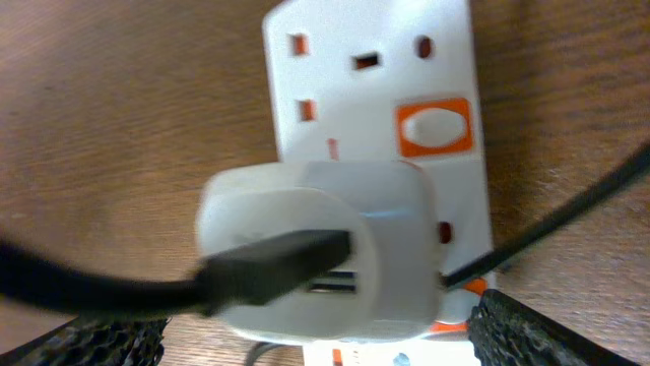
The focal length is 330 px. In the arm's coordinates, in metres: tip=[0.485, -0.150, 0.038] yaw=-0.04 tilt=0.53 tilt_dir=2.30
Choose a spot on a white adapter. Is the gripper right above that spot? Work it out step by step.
White adapter: pixel (371, 303)
Where the gripper would land: (321, 303)
Gap right in the picture: about 0.019 m
Gap up in the picture: about 0.010 m
Picture right, in the arm's axes = (cos(yaw), sin(yaw)) = (cos(-0.04), sin(-0.04)) = (0.999, -0.040)
Picture up, in the arm's axes = (-sin(yaw), cos(yaw)) = (0.040, 0.999)
Move = gap right * picture right + gap up * picture up = 0.019 * (0.999, -0.040) + 0.010 * (0.040, 0.999) = (0.019, 0.009) m
Goal = tip + move = (0.485, -0.150) + (0.019, 0.009) = (0.504, -0.141) m
Distance to move = sqrt(0.019^2 + 0.009^2) = 0.021 m
Lined up (within 0.02 m)? 0.021 >= 0.02, so no
